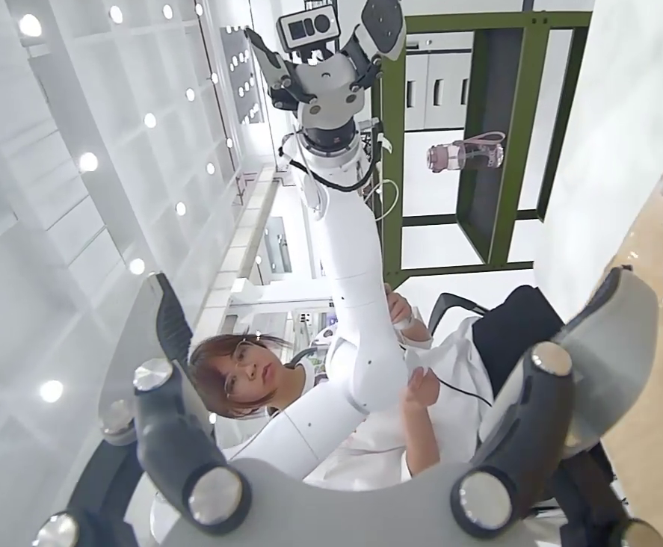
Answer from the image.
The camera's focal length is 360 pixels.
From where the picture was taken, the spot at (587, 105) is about 35 cm away.
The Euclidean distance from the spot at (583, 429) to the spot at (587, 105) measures 42 cm.
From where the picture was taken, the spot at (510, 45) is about 76 cm away.
